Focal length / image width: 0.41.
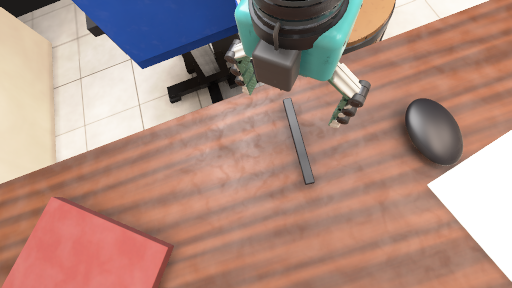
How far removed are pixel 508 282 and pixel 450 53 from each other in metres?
0.412

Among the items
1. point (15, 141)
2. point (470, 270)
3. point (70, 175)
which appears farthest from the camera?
point (15, 141)

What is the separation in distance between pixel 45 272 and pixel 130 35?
2.298ft

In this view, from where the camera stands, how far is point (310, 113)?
1.479ft

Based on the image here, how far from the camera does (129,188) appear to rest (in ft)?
1.497

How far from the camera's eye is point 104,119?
4.864 ft

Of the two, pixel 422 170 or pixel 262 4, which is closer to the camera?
pixel 262 4

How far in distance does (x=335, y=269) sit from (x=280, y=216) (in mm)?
122

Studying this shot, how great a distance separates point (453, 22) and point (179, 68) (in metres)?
1.446

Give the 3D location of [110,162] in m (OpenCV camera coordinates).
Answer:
(-0.319, 0.041, 0.480)

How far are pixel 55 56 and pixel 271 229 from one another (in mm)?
2235

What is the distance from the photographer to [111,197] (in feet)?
1.495

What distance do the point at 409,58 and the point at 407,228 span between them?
0.339m

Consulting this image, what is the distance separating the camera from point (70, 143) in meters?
1.463

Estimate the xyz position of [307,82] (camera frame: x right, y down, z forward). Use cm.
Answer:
(11.1, -13.3, 47.2)

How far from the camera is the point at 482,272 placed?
1.112ft

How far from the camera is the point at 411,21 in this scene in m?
1.388

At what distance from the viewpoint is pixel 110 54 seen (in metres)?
1.644

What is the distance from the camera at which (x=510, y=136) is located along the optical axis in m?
0.385

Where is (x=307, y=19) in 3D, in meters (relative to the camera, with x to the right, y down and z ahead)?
(0.032, -0.076, 0.135)

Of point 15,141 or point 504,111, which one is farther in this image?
point 15,141

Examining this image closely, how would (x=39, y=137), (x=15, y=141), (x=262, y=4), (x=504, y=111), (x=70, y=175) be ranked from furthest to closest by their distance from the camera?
(x=39, y=137) > (x=15, y=141) > (x=70, y=175) > (x=504, y=111) > (x=262, y=4)

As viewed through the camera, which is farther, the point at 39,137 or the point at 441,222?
the point at 39,137
